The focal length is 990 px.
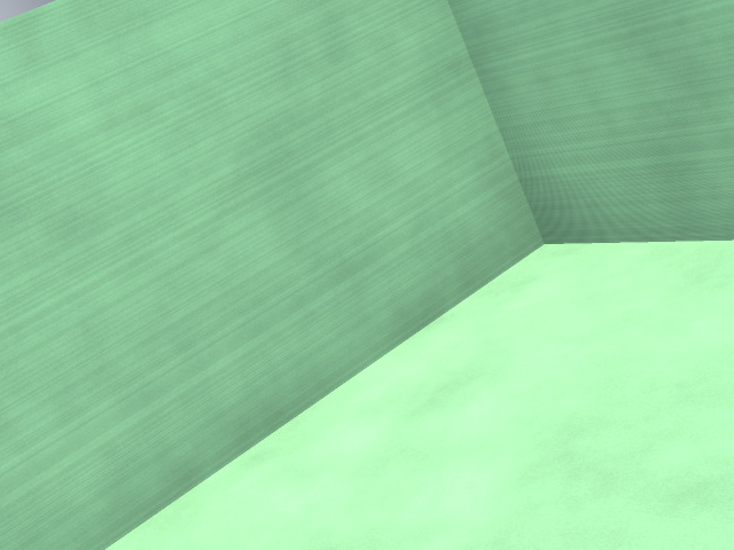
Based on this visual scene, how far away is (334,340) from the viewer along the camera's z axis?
487mm

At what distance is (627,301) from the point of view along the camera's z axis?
0.439 meters

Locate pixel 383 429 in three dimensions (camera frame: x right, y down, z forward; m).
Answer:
(0.007, 0.066, 0.422)

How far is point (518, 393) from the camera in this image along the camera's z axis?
40.0cm

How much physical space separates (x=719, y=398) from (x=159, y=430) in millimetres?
238

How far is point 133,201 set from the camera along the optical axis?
17.01 inches

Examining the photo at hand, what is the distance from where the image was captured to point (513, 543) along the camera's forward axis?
1.006 ft

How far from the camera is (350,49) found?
490 millimetres

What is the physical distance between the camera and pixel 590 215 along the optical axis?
519mm

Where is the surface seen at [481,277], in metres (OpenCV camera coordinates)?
(0.062, 0.002, 0.536)

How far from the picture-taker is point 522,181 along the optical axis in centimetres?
54.8

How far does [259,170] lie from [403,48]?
10.5 cm

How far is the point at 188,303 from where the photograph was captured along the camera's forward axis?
44.6 centimetres

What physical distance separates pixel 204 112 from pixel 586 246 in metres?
0.214

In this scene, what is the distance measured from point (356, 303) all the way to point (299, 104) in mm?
102

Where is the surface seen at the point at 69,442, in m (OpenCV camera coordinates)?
(-0.127, 0.072, 0.418)

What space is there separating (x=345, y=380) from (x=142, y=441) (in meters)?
0.107
